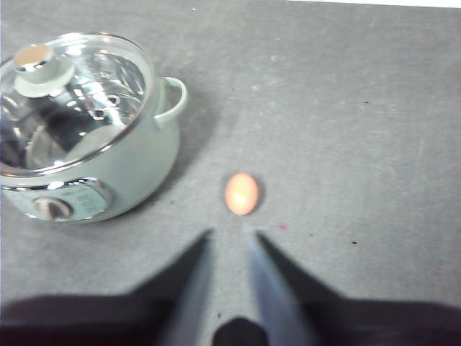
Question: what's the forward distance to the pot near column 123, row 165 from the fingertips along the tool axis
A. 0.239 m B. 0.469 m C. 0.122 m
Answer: A

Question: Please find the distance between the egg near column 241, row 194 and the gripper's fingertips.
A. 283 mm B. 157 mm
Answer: A

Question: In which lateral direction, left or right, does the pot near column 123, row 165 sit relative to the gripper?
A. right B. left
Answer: B

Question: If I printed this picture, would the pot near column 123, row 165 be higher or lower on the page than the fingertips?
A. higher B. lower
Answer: A

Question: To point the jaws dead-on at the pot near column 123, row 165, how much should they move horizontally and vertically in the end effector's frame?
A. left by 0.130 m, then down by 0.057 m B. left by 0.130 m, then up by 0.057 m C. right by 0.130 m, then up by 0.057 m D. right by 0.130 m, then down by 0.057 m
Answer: A

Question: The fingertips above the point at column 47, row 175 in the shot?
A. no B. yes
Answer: A

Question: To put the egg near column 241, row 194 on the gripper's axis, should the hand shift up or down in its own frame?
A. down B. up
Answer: A

